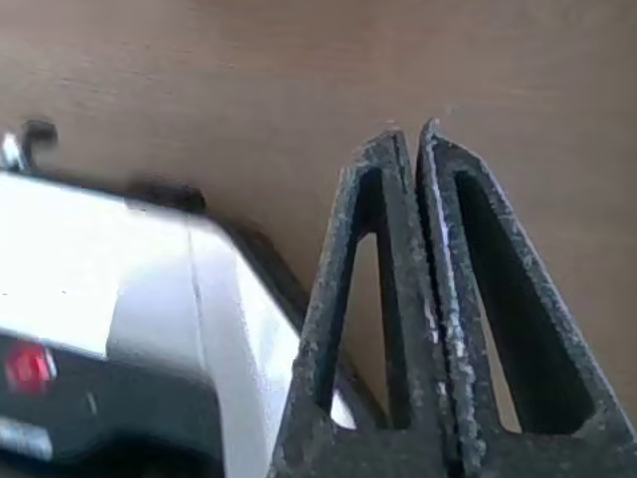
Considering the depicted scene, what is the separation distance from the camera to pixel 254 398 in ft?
1.910

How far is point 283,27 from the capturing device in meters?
0.790

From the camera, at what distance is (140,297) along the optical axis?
593 mm

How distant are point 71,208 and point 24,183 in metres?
0.040

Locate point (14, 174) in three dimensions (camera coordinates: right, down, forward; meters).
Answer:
(-0.219, -0.047, 0.618)

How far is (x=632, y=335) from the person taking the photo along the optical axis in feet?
2.394

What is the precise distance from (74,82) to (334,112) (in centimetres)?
26.3

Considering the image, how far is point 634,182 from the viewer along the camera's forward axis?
2.364 feet

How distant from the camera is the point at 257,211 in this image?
2.606 ft

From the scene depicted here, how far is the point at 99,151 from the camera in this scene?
32.64 inches

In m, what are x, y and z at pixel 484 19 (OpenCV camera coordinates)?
(0.146, -0.194, 0.750)

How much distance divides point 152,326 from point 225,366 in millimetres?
57

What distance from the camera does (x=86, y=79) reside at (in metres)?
0.833

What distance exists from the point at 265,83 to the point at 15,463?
384 millimetres

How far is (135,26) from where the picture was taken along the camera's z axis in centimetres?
82.3

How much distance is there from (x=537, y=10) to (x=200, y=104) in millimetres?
317

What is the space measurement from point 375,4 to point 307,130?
0.425 feet

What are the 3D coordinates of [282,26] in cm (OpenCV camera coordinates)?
(-3.4, -19.8, 79.0)
